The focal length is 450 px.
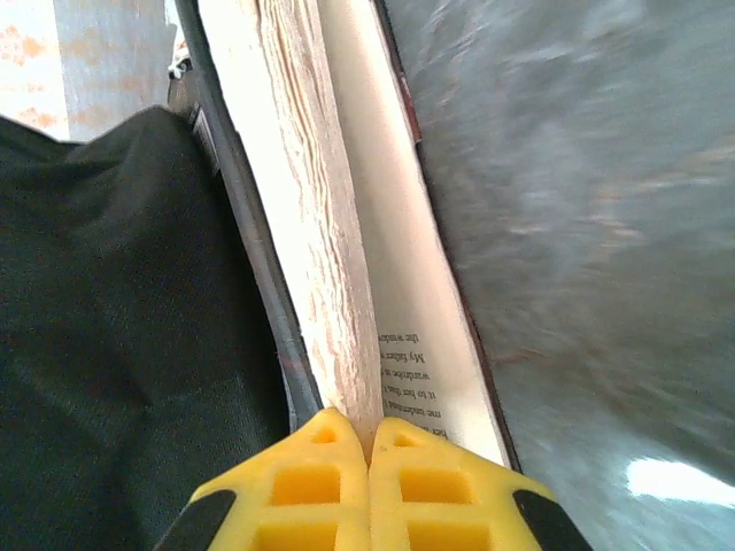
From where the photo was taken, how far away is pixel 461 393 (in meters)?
0.110

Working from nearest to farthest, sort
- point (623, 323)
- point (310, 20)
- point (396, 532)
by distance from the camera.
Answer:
point (396, 532)
point (623, 323)
point (310, 20)

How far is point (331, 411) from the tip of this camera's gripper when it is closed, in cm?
1.1

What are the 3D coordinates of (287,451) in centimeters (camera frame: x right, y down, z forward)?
(-1.4, 3.0, 7.6)

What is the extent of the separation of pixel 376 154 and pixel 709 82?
6.6 cm

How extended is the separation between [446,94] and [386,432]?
6.9 centimetres

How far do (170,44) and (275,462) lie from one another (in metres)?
0.211

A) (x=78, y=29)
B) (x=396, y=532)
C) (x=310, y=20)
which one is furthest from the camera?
(x=78, y=29)

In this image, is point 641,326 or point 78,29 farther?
point 78,29

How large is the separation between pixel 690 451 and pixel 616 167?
4.9 cm

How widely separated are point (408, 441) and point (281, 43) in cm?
8.4

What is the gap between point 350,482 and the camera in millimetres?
66

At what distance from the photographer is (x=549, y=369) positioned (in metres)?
0.092

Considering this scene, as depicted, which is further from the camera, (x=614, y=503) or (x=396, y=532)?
(x=614, y=503)

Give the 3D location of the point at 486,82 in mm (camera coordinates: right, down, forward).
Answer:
(22, -36, 85)

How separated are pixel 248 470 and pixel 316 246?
0.156ft

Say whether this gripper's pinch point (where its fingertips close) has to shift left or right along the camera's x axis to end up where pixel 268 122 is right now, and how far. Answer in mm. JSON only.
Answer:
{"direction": "left", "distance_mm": 23}

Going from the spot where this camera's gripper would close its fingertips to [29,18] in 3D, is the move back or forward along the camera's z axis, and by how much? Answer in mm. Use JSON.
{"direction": "forward", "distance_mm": 363}

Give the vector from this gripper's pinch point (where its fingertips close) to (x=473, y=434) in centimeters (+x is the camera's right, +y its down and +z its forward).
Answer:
(2.5, 0.5, 1.7)

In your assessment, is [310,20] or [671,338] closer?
[671,338]

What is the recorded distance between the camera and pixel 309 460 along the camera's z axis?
0.072m

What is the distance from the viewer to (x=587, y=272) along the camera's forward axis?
80mm

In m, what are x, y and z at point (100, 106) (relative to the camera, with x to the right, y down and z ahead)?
(-0.239, -0.146, 0.391)

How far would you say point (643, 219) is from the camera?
7.0cm

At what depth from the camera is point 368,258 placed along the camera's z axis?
4.65 inches

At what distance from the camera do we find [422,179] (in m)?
0.103

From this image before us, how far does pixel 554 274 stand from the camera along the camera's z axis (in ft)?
0.279
